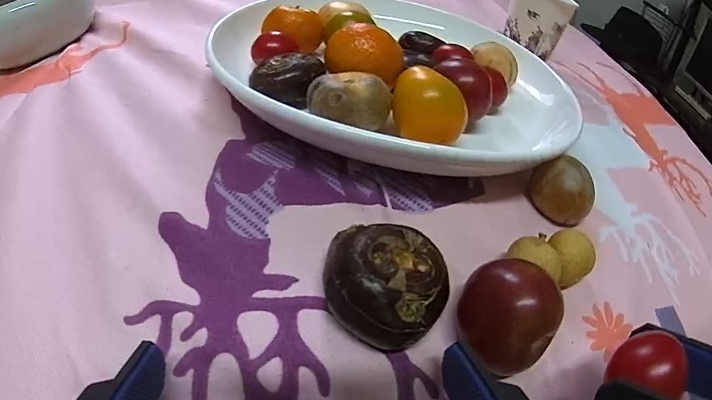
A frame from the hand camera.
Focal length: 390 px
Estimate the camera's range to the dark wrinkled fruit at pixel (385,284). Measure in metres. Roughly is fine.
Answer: 0.12 metres
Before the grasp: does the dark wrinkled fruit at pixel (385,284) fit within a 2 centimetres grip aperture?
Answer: nope
